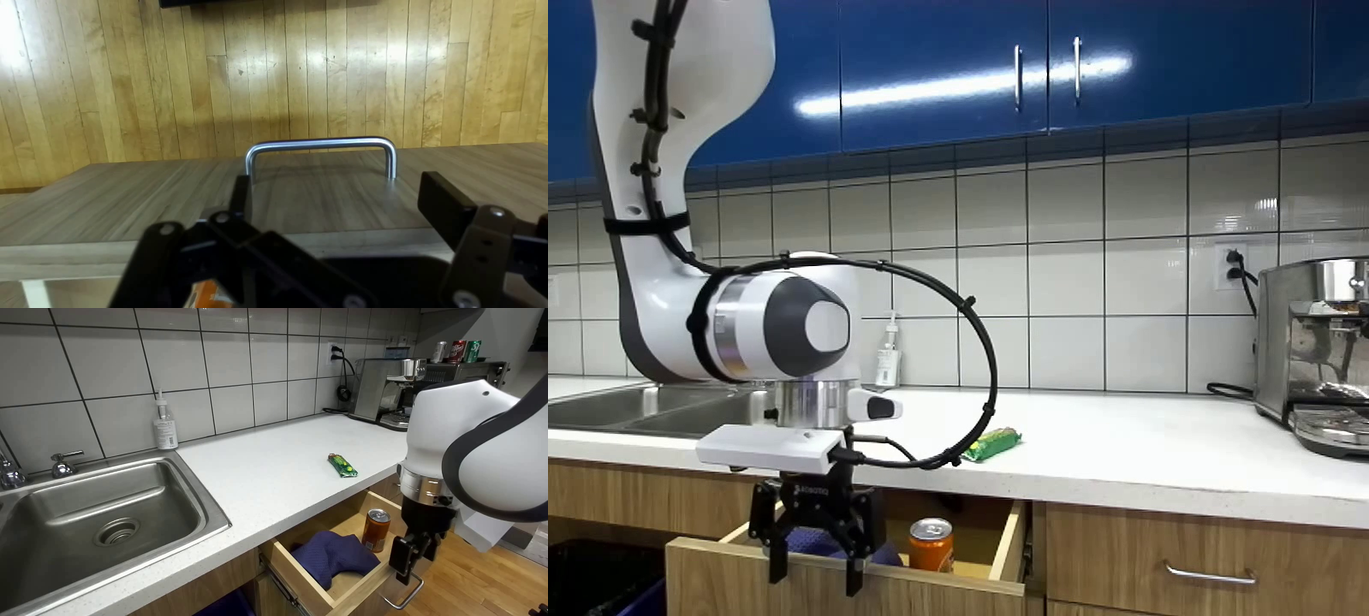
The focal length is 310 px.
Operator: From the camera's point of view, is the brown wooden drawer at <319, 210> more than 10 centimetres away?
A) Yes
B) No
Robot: A
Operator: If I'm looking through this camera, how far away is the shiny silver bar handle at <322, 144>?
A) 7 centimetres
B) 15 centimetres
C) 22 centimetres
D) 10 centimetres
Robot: C
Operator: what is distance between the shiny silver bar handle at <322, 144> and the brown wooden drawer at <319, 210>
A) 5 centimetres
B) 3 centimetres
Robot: A
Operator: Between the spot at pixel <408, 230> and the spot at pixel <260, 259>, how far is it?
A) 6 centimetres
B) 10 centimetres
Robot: B
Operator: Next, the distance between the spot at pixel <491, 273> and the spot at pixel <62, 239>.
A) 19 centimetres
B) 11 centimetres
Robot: A
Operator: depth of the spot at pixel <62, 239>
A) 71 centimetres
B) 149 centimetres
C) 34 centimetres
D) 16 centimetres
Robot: D
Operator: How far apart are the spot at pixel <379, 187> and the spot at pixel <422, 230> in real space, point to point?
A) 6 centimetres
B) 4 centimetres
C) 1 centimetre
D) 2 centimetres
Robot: A
